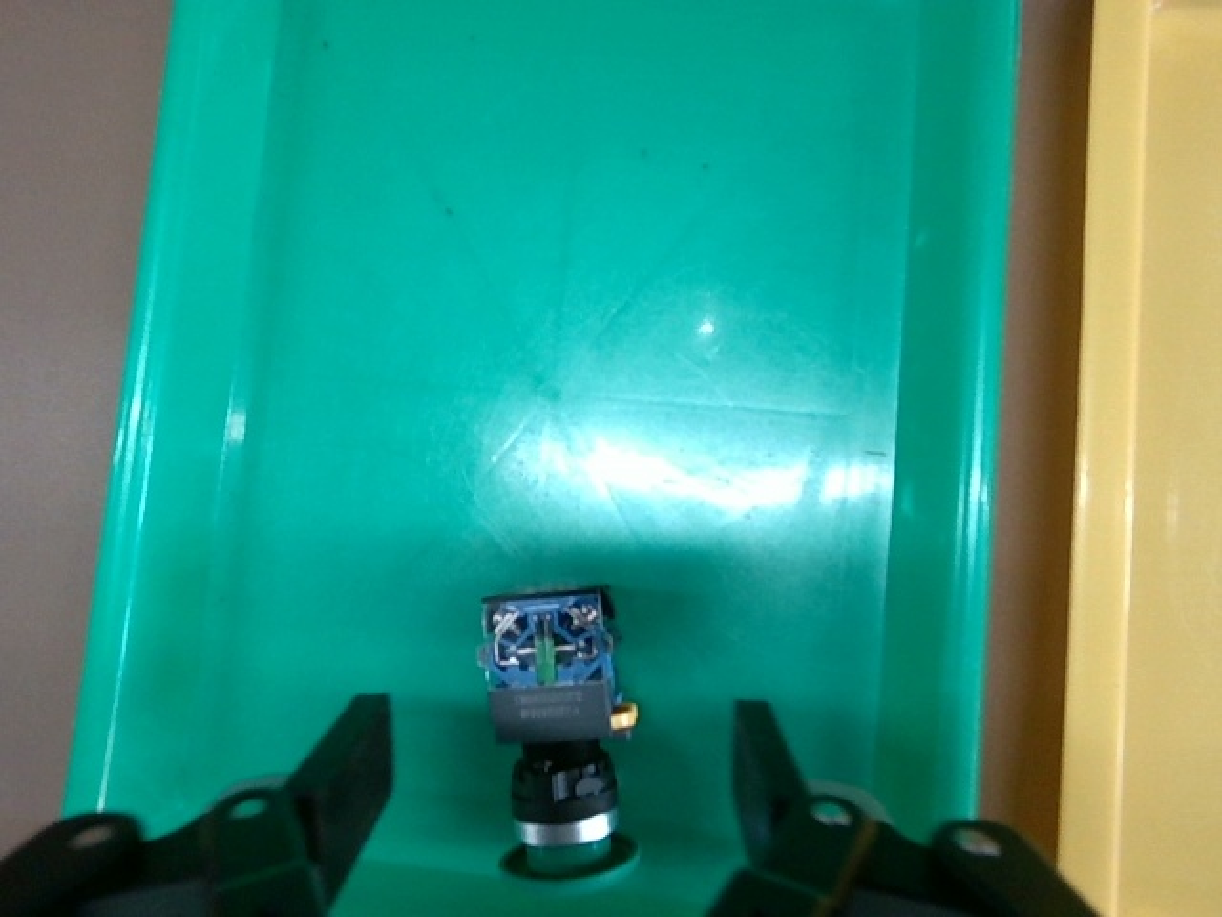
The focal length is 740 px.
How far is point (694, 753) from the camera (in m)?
0.22
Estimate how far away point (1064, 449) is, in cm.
19.9
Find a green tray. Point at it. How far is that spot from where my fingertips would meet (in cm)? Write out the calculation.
Where the fingertips would meet: at (567, 731), depth ≈ 16.4 cm
Green tray: at (531, 295), depth ≈ 23.6 cm
Forward = object depth − fingertip depth = 23.6 − 16.4 = 7.2 cm
Right of the fingertips ≈ -1.6 cm
Down from the fingertips ≈ -11.3 cm
Total distance = √(forward² + right² + down²) = √(7.2² + (-1.6)² + (-11.3)²) = 13.5 cm
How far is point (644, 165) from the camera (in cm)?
23.6
